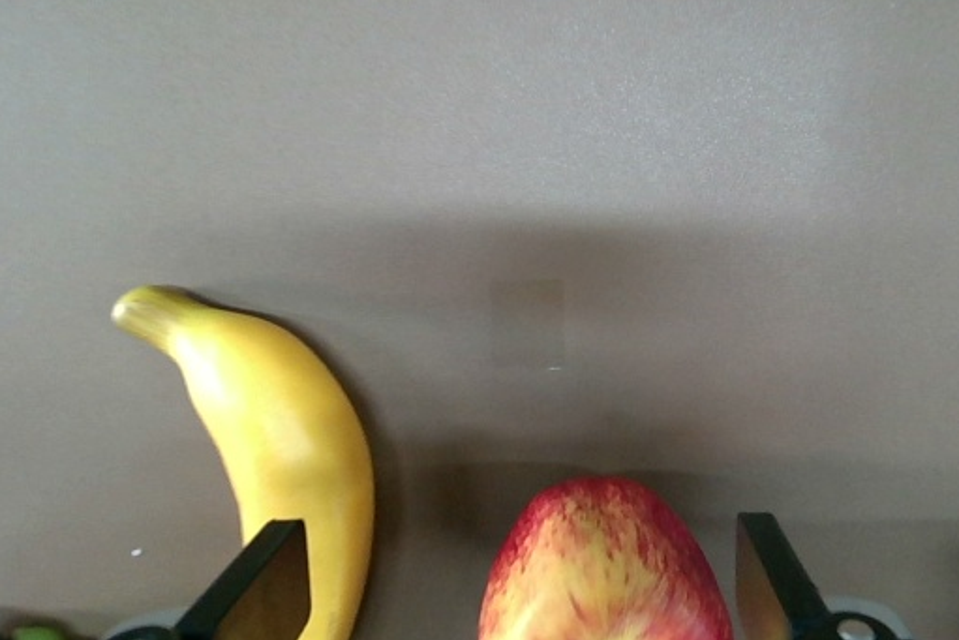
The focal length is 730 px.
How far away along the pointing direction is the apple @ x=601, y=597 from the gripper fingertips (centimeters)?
1.8 cm.
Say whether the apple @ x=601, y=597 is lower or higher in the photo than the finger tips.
In the photo, the apple @ x=601, y=597 appears lower than the finger tips.
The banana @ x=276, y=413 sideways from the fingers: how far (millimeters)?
I'd say 76 mm left.
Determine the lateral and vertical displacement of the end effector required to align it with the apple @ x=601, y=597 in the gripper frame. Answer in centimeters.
It's 1.8 cm right and 2.6 cm down.
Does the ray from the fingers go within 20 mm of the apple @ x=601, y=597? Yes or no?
no
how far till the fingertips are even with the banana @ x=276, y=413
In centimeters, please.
Something like 4.8 cm.
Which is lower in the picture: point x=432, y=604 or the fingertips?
In the picture, point x=432, y=604 appears lower than the fingertips.
